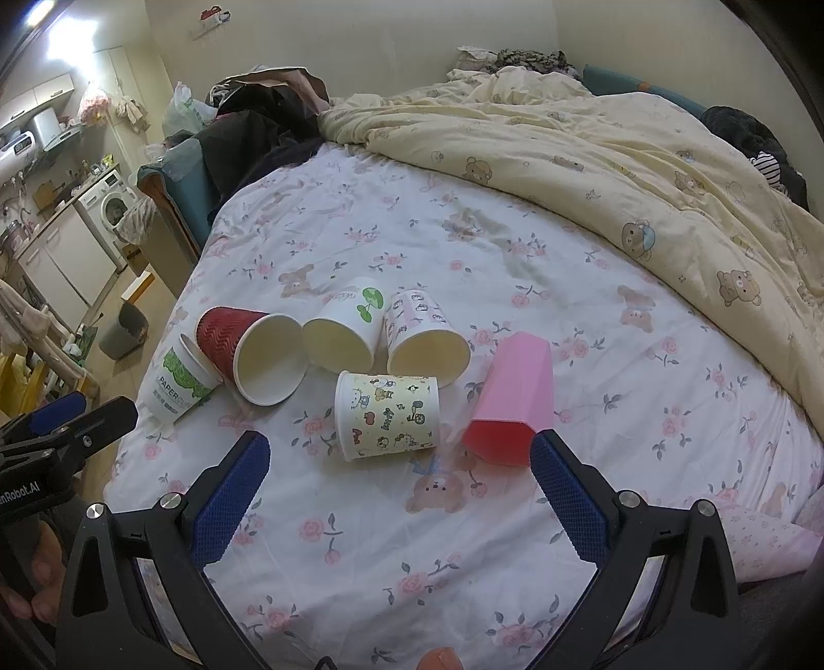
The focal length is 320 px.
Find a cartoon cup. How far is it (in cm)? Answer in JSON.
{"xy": [387, 418], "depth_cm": 21.0}
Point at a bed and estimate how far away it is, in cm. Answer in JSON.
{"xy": [515, 248], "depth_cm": 37.0}
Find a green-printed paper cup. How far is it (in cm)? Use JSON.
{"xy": [178, 382], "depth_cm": 26.2}
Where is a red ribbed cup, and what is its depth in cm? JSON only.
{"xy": [242, 351], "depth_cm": 25.0}
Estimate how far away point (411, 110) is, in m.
0.65
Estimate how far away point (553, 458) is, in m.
0.09
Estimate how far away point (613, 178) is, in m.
0.36
